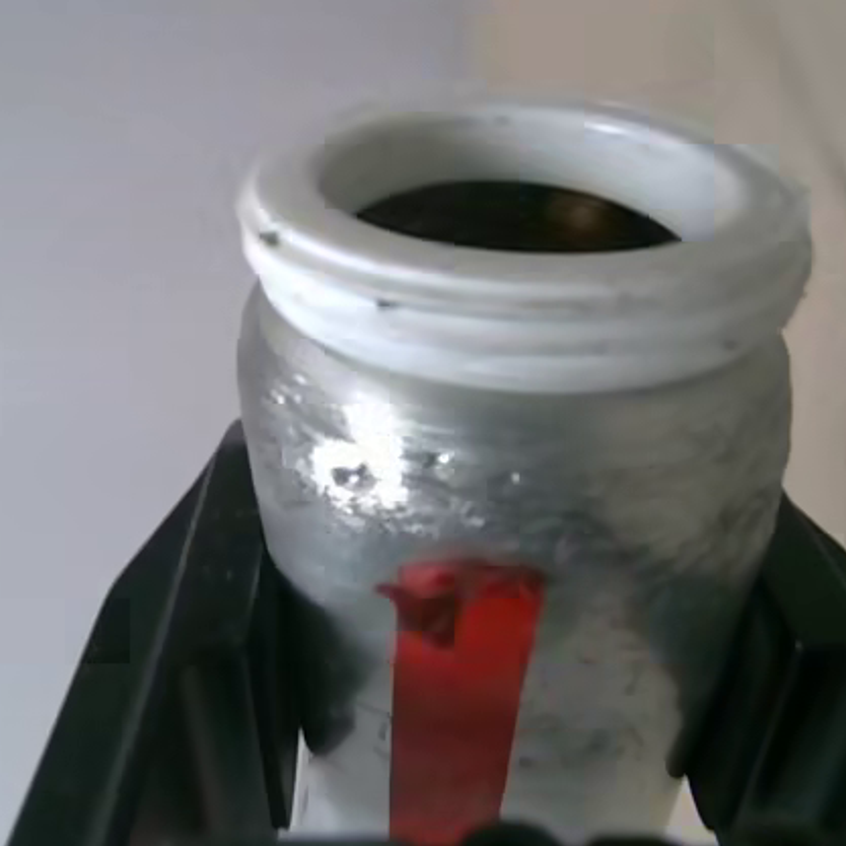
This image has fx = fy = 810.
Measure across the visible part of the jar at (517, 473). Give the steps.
Real size ≈ 4.0 cm
Edge pixels: (254, 473), (782, 473)
Size in pixels = 782 - 254 = 528 px
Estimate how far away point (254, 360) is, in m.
0.062
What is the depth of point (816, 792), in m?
0.063
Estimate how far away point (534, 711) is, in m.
0.061
